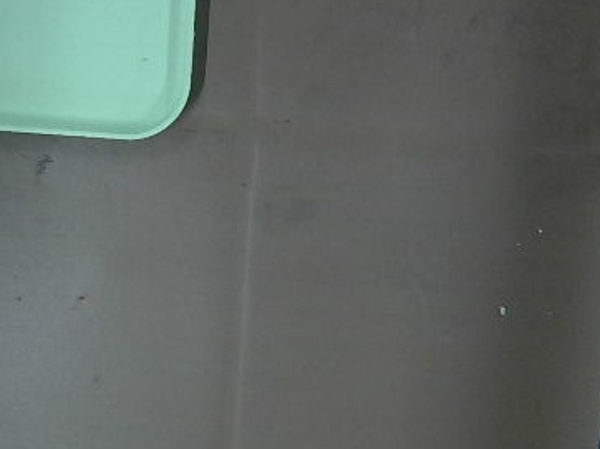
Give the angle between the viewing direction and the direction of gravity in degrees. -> 12
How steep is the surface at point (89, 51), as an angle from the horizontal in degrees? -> 1
